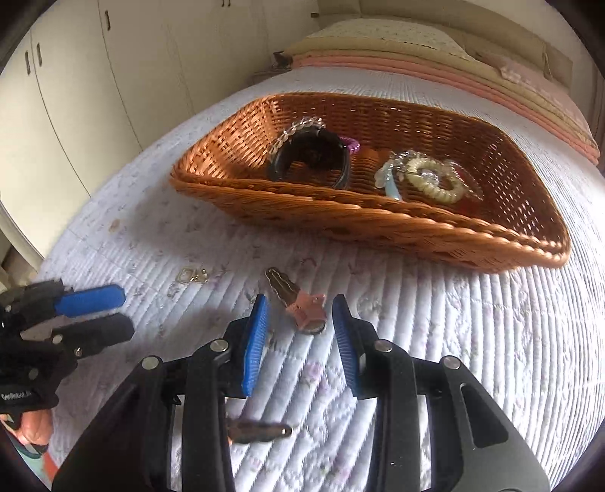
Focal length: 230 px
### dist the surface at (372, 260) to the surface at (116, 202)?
330 mm

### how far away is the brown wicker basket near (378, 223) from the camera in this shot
99 mm

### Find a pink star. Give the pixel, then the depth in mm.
(303, 307), 126 mm

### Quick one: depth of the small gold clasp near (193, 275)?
161 mm

